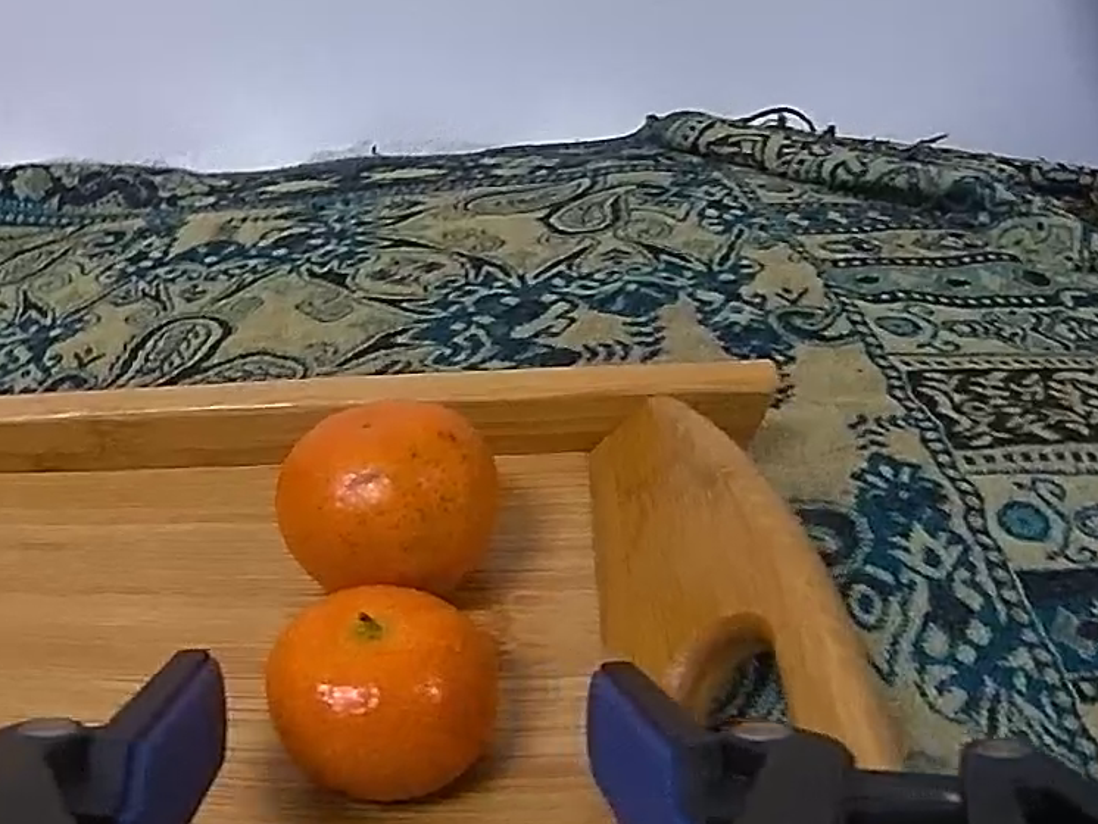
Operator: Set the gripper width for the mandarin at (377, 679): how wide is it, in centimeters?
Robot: 3.6 cm.
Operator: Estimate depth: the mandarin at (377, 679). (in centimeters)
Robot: 16.4 cm.
